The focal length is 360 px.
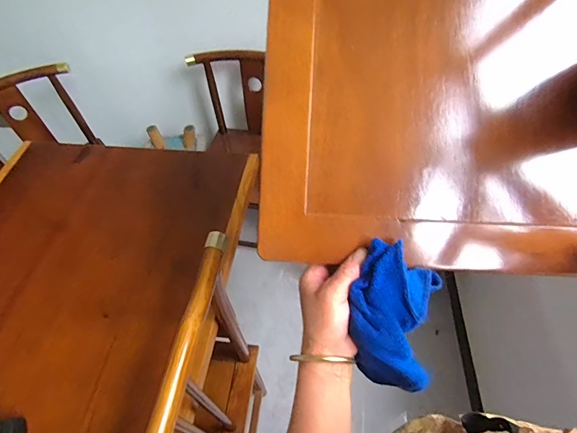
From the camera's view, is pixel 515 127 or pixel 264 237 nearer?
pixel 264 237

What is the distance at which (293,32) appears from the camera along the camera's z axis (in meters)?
0.38

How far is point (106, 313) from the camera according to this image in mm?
763

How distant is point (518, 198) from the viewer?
2.010 ft

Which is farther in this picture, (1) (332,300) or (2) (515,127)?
(2) (515,127)

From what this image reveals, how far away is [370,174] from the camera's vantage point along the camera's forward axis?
38.7 centimetres

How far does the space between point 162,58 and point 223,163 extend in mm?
943

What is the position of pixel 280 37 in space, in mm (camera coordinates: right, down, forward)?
(-9, -191, 386)

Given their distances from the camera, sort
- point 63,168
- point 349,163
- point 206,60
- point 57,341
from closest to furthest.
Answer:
point 349,163 → point 57,341 → point 63,168 → point 206,60

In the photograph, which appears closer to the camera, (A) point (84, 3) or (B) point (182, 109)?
(A) point (84, 3)

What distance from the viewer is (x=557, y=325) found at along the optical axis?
0.79 meters

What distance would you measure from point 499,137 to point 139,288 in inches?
28.67

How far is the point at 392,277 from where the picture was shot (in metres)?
0.34

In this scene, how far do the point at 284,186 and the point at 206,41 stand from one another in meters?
1.59

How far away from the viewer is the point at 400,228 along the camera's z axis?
1.251ft

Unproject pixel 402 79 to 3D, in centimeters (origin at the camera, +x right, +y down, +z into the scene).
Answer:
(12.3, -14.8, 38.7)

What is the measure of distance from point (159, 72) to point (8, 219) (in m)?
1.10

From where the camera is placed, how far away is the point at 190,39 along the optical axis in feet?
5.52

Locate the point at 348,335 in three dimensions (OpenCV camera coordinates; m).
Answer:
(0.060, 0.119, 0.361)

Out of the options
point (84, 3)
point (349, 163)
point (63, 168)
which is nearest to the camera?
point (349, 163)

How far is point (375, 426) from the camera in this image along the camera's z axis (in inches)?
81.86

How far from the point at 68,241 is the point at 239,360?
52.5cm

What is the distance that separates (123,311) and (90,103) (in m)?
1.38
